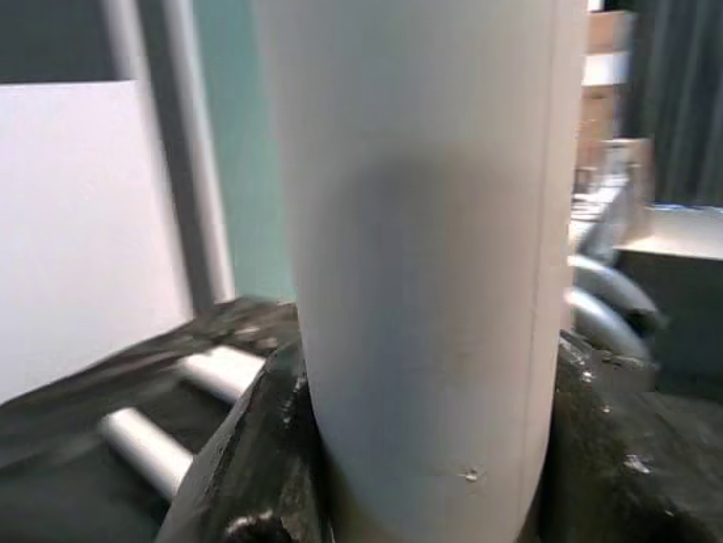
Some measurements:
point (x=457, y=487) range from camera (cm)	6.0
3D dist point (x=478, y=487) to point (x=497, y=475) (cm)	0.3
point (x=183, y=137) camera depth (cm)	80.9
straight-line distance point (x=494, y=459) to point (x=183, y=137) (cm)	83.3
viewer distance to point (x=228, y=173) (cm)	88.7
point (x=228, y=173)–point (x=457, y=487) distance (cm)	87.8
